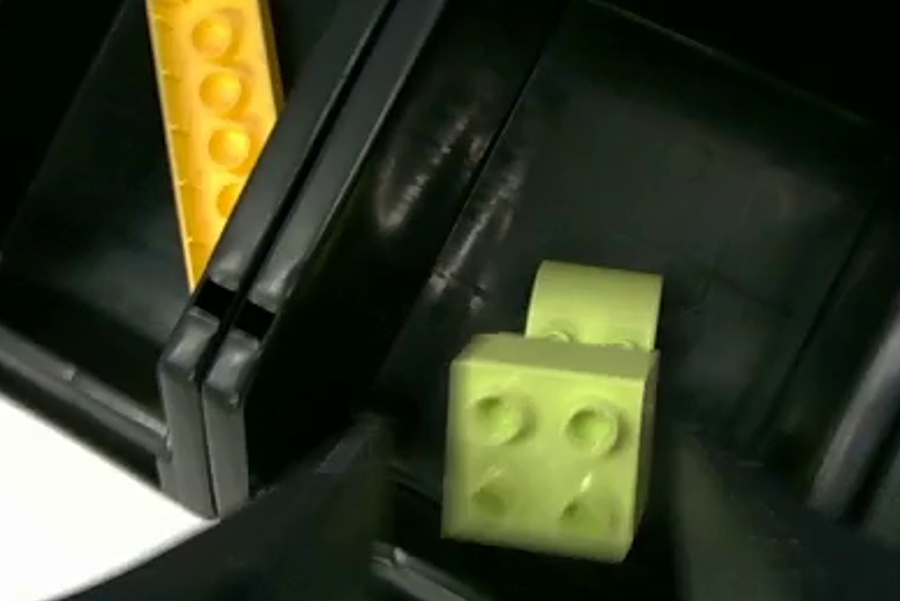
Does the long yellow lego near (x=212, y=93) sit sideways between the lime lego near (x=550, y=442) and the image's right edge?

no

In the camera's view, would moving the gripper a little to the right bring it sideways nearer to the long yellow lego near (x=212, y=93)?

no

